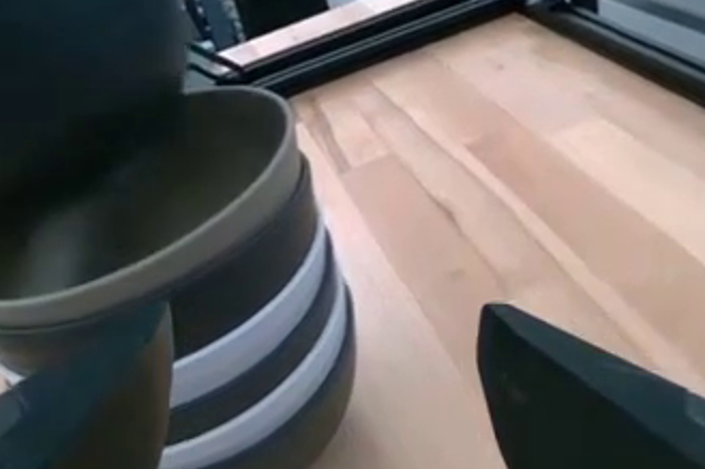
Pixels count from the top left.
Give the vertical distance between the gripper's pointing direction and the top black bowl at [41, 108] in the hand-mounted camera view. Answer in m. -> up 0.014 m
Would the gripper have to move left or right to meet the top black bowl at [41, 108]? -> left
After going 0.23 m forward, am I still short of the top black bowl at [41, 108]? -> no
